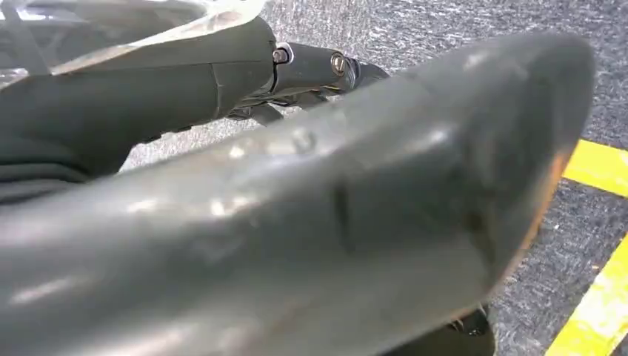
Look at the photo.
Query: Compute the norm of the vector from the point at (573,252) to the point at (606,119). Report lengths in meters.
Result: 0.198 meters
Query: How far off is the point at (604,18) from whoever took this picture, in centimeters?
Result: 43.4 centimeters
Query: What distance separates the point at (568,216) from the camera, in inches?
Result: 18.7 inches
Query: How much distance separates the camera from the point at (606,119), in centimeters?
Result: 43.9 centimeters
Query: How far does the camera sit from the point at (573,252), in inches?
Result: 18.7 inches
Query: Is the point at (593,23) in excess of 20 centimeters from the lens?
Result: yep
